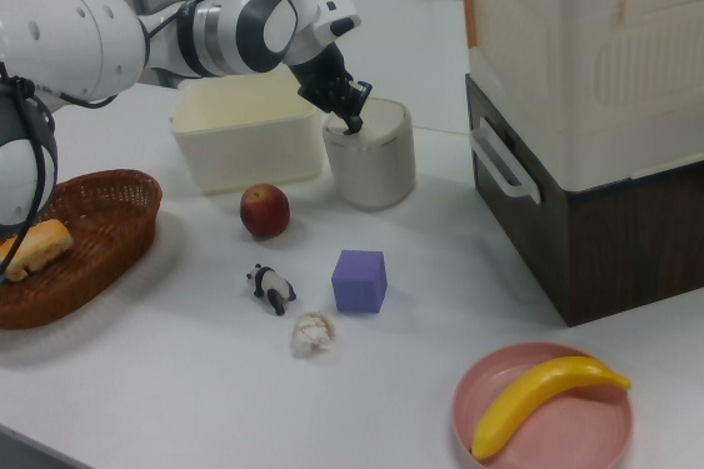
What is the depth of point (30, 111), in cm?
60.1
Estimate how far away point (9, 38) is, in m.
0.61
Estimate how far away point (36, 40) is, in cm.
63.0
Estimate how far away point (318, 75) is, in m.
1.05
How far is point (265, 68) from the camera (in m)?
0.92
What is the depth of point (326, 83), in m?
1.06
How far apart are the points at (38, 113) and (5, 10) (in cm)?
8.9
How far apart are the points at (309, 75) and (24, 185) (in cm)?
51.8
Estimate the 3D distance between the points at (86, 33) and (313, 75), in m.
0.41
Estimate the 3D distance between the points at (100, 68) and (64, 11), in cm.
5.8
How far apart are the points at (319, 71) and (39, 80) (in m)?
0.45
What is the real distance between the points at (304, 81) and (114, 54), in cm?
38.9
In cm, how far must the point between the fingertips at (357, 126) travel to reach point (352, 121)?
2.6
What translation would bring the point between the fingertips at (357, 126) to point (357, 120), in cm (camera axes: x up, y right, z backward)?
0.8, 0.1, 2.6
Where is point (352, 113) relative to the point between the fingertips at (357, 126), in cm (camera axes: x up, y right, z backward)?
1.8, -0.4, 5.2
